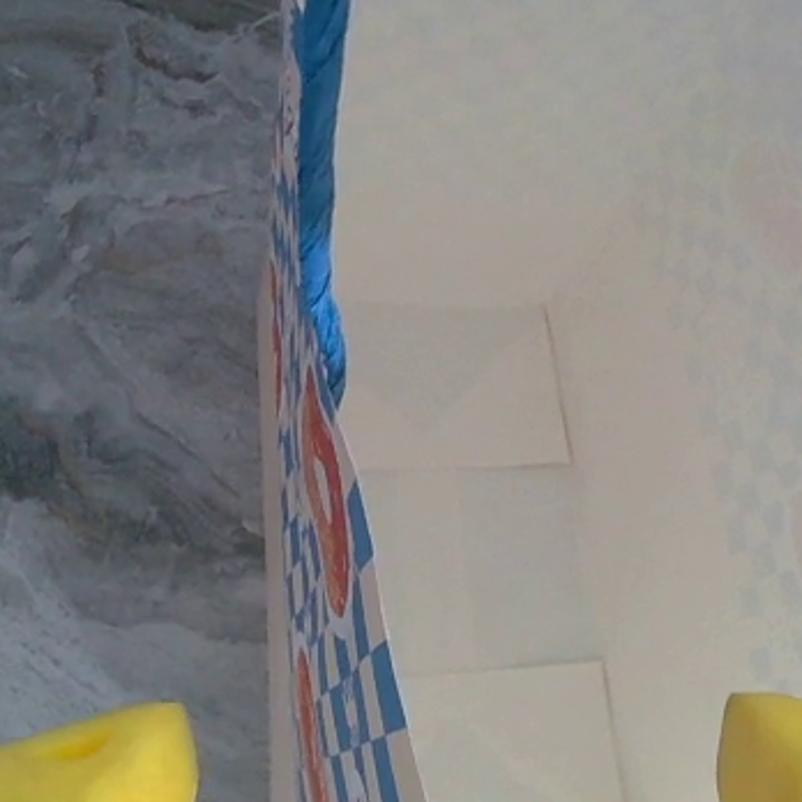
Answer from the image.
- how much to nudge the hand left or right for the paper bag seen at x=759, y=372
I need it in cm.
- 11.2 cm to the right, roughly.
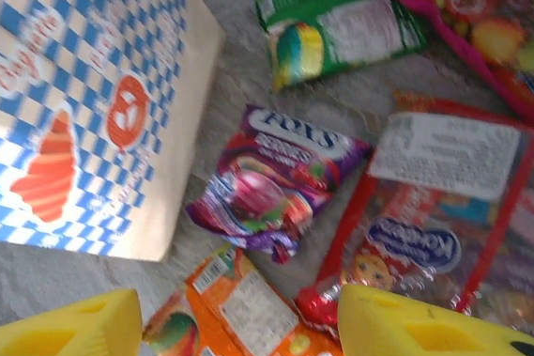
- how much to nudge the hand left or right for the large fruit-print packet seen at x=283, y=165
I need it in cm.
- 4.2 cm to the right, roughly.
